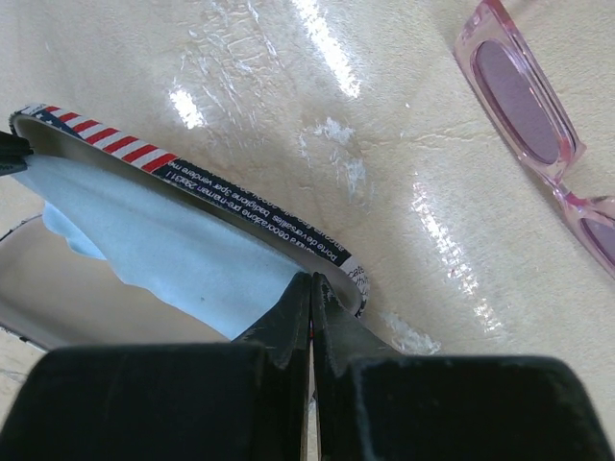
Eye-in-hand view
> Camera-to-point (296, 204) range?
approx. 17.8 cm
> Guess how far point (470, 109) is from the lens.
approx. 16.0 cm
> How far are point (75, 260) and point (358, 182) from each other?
approx. 14.2 cm
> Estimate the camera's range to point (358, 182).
approx. 17.2 cm
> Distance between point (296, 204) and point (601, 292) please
approx. 14.0 cm
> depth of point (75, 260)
approx. 18.2 cm
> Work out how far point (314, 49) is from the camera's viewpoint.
approx. 16.6 cm
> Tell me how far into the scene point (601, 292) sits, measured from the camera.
approx. 16.2 cm
